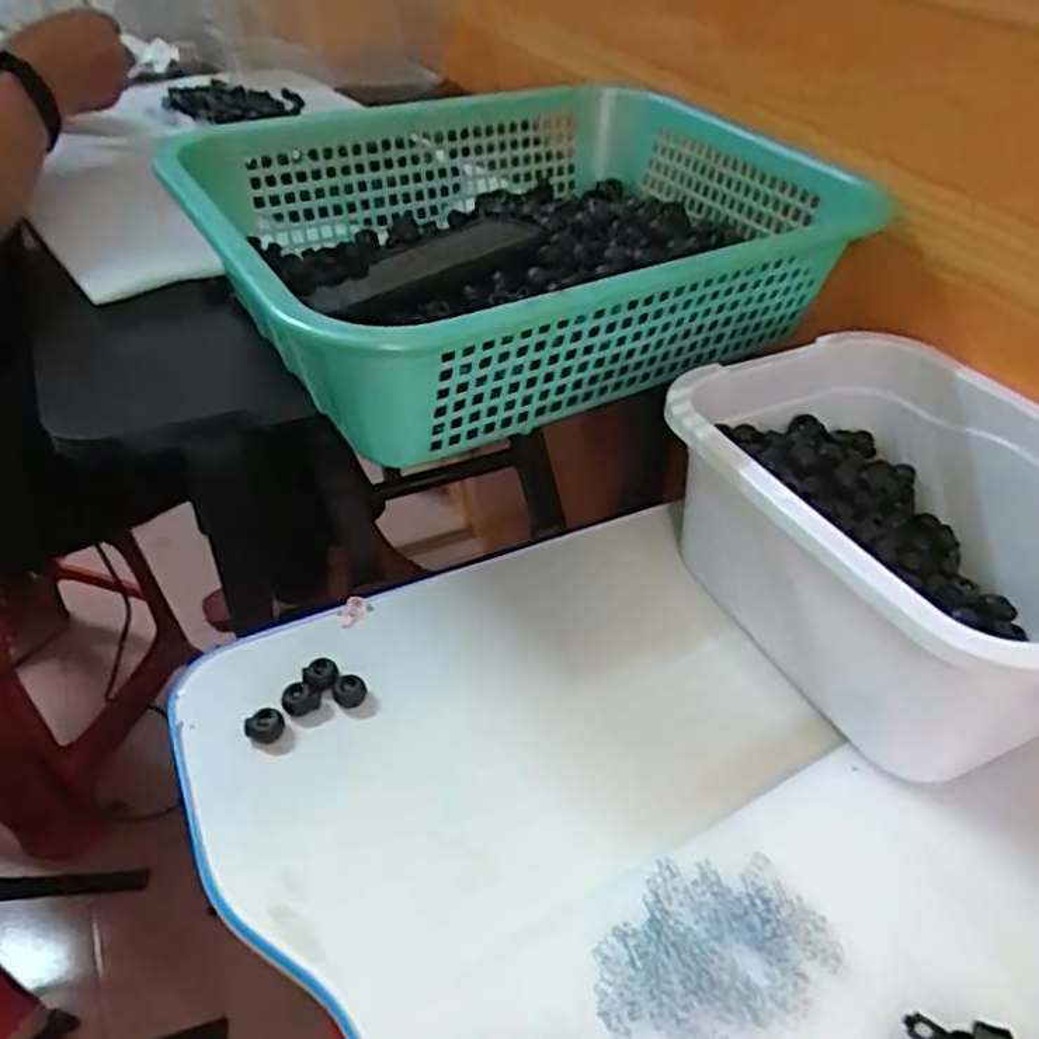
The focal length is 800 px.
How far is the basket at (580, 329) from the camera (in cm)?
51.6
